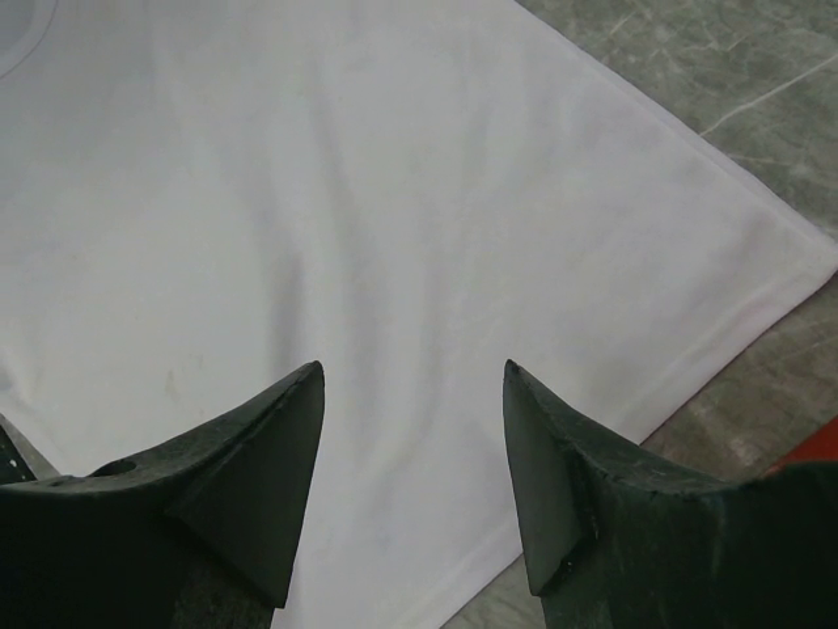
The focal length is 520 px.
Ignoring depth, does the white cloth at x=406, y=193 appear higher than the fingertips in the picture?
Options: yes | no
yes

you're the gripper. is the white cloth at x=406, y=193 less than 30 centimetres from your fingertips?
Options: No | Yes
Yes

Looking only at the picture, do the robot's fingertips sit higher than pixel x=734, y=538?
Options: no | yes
yes

